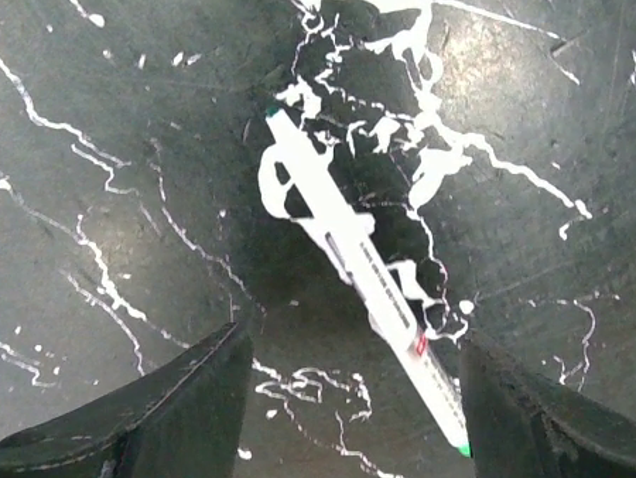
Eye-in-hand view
camera depth of the spot at (618, 215) (centimeters) = 15.0
the spot at (547, 125) depth (centimeters) = 13.7
the spot at (201, 26) z-depth (centimeters) = 12.5
farther object (the spot at (376, 21) | the white-barrelled pen at pixel (366, 267)) = white-barrelled pen at pixel (366, 267)
